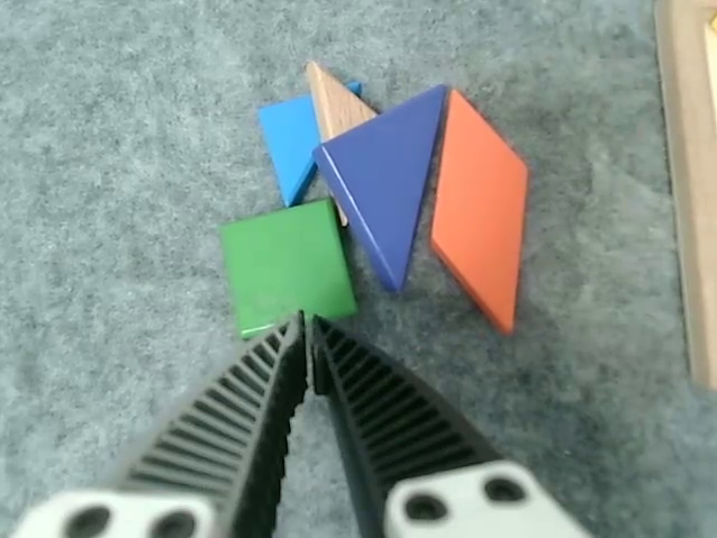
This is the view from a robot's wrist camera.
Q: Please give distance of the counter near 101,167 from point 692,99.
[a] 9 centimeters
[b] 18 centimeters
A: [b]
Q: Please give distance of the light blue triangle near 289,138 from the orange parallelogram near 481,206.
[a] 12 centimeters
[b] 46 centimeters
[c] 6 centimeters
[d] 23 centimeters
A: [c]
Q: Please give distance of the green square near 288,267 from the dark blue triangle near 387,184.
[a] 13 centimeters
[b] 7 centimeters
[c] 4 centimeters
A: [c]
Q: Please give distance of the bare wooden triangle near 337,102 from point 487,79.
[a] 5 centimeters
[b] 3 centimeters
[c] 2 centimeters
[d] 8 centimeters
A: [a]
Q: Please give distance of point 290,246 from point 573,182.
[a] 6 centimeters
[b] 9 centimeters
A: [b]
